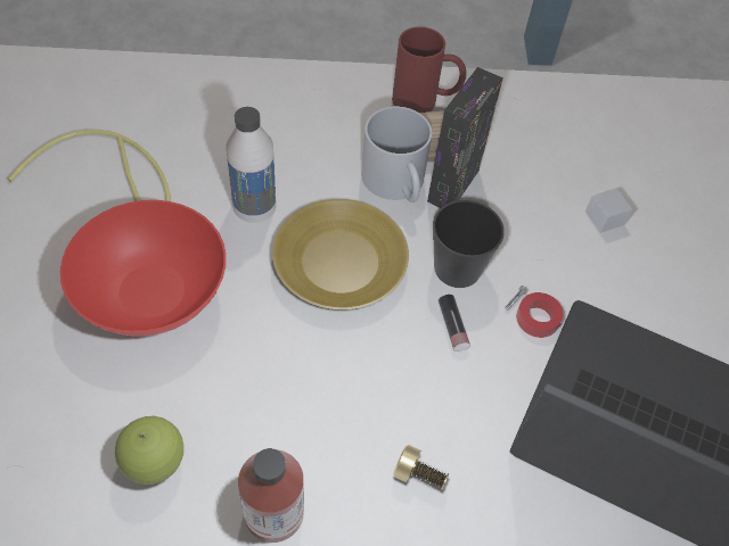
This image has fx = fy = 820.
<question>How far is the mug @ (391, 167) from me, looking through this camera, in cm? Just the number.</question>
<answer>107</answer>
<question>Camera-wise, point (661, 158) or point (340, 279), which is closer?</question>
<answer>point (340, 279)</answer>
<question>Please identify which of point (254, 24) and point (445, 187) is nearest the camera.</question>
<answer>point (445, 187)</answer>
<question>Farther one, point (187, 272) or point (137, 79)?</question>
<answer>point (137, 79)</answer>
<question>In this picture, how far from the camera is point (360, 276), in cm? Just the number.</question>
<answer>104</answer>
